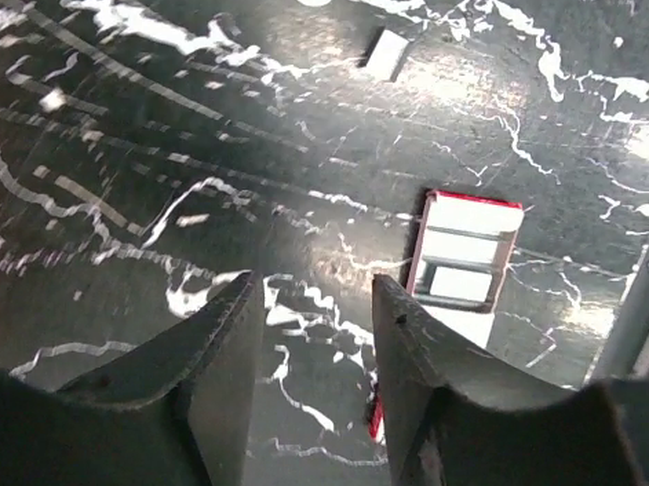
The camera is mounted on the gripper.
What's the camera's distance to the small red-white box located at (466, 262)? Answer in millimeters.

About 225 mm.

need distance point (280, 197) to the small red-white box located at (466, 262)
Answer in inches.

3.2 in

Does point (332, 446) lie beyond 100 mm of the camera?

yep

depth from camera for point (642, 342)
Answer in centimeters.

27.7 cm, roughly.

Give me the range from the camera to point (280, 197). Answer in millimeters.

Somewhere near 211 mm.

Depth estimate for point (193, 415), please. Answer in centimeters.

It's 7.3 cm away.

